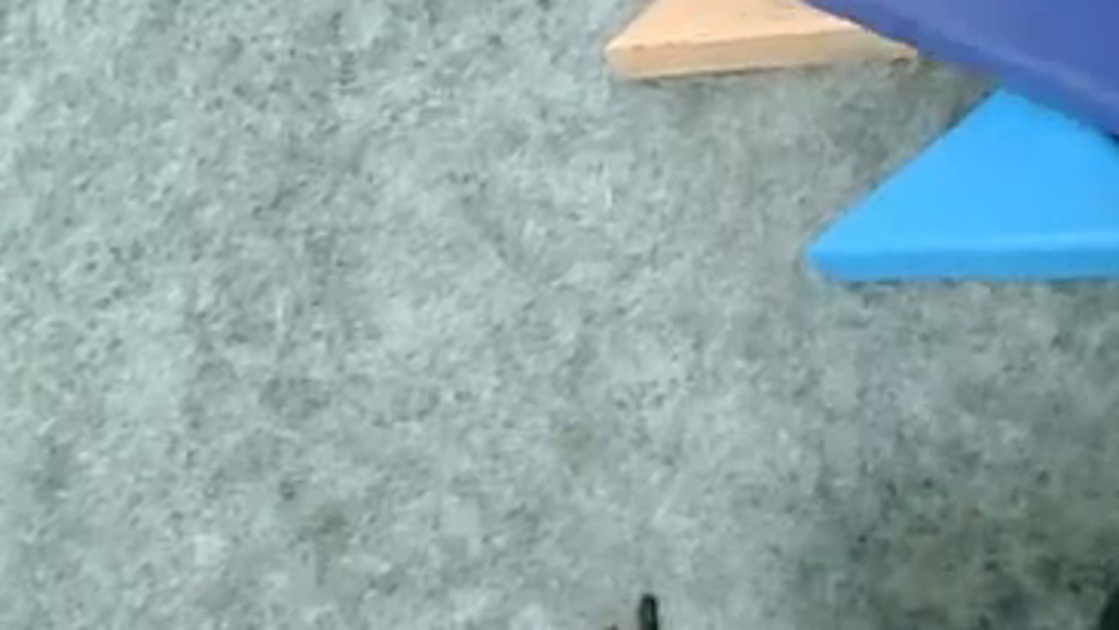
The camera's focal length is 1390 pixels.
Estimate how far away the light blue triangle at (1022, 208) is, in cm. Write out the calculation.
True size ≈ 1.9 cm
Edges: (1022, 99), (1022, 279)
Size in the image = 279 − 99 = 180 px
Depth = focal length × true size ÷ size in the image = 1390 × 1.9 ÷ 180 = 14.7 cm
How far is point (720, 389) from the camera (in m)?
0.156
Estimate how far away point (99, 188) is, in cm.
19.0
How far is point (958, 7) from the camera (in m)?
0.138
